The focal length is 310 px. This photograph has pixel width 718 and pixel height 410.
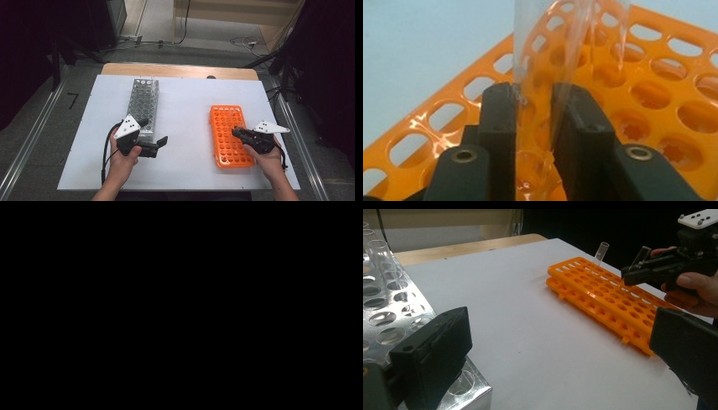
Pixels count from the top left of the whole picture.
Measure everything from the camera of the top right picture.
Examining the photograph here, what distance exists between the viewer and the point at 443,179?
0.06 meters

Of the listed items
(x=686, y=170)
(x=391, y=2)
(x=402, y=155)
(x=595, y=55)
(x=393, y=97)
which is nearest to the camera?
(x=686, y=170)

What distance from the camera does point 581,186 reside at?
0.08 m

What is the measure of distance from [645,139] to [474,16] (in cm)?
19.8

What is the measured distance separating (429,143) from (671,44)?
14.3cm

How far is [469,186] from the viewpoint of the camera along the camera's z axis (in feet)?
0.20

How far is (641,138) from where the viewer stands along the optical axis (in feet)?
0.45

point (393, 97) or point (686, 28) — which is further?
point (393, 97)

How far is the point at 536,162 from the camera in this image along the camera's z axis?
0.09 metres

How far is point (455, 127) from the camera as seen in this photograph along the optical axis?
0.13 meters

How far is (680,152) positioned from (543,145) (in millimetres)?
70

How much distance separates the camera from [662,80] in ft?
0.51

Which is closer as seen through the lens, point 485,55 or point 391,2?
point 485,55

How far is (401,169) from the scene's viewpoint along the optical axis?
11.8cm

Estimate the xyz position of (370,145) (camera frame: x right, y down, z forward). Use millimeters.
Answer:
(-73, 19, 125)

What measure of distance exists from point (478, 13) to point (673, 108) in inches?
7.70

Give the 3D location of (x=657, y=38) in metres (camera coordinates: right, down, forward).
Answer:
(0.068, -0.036, 0.189)
